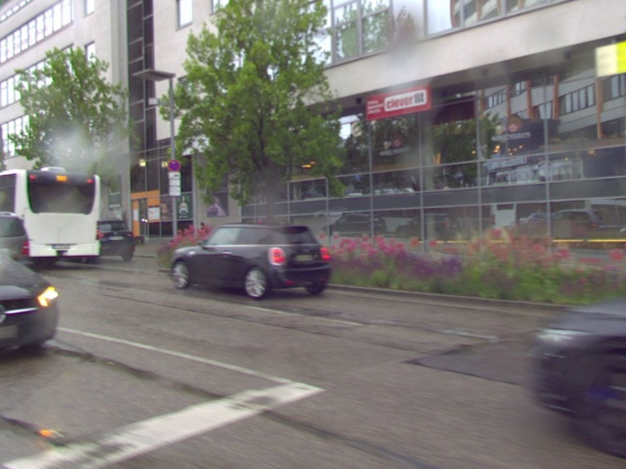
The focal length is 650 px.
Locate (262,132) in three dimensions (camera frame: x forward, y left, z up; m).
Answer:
(24.20, 1.86, 3.68)

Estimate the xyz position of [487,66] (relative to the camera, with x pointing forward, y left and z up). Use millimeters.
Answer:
(22060, -6027, 5614)

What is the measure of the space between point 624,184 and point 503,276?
421 inches

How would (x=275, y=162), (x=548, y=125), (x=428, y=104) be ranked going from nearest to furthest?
1. (x=548, y=125)
2. (x=428, y=104)
3. (x=275, y=162)

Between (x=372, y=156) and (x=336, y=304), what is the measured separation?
16.9 m

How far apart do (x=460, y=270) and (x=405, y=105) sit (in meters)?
12.6

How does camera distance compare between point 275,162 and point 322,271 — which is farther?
point 275,162

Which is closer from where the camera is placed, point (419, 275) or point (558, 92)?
point (419, 275)

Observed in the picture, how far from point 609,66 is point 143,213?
3250cm

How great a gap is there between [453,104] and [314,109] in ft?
18.7

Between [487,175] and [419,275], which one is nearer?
[419,275]

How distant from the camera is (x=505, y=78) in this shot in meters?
24.0

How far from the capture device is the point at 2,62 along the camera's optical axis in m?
55.3

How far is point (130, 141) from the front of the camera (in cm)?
4288

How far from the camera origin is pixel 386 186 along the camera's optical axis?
32746mm

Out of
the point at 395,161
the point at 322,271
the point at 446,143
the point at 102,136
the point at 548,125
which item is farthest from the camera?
the point at 102,136

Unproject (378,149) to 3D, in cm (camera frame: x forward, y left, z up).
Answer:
(3225, -326, 416)

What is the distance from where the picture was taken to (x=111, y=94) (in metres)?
40.9

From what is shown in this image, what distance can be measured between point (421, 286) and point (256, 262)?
10.7 ft

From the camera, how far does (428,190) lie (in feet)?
82.8

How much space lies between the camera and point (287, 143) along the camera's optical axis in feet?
82.4

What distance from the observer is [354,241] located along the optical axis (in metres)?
14.7

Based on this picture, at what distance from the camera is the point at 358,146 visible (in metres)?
28.4
